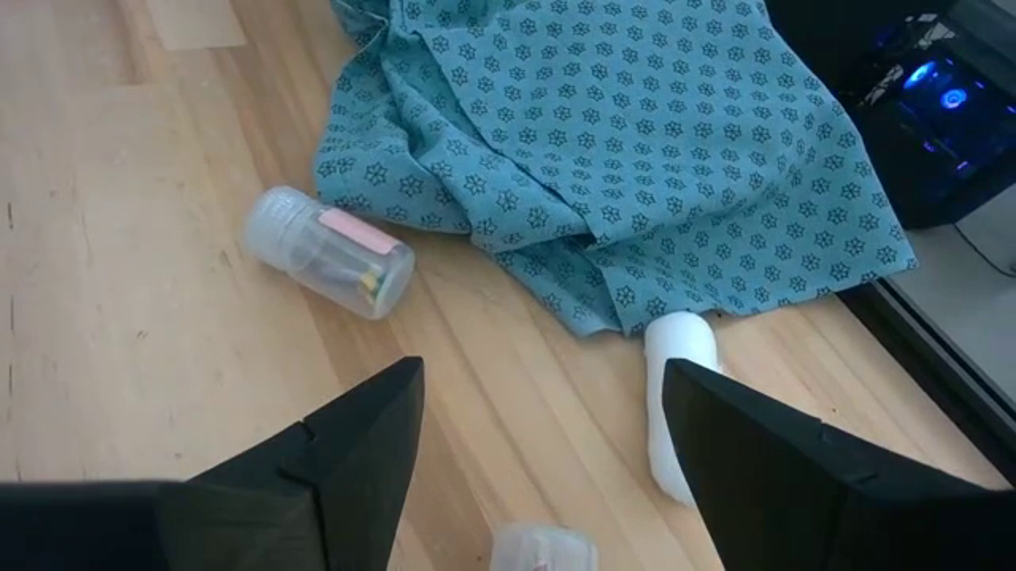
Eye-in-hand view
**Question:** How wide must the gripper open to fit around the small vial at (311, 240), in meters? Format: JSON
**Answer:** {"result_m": 0.033}

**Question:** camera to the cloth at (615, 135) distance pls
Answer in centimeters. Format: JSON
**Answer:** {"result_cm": 26.5}

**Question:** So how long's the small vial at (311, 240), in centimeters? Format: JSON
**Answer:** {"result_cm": 6.5}

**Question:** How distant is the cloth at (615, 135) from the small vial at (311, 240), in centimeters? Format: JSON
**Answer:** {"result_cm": 16.1}

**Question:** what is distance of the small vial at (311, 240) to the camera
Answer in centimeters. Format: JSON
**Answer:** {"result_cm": 19.5}

